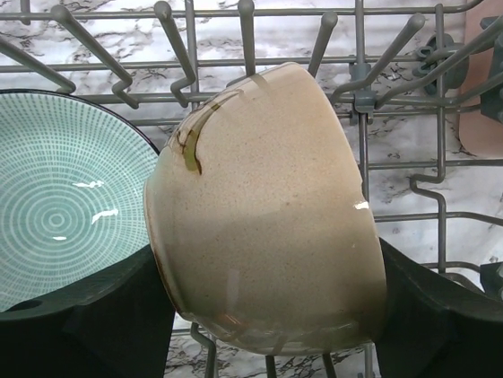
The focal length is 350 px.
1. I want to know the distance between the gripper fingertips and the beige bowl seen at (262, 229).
Around 5.1 centimeters, I'd say.
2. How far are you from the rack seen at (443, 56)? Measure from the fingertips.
The gap is 13.6 centimeters.
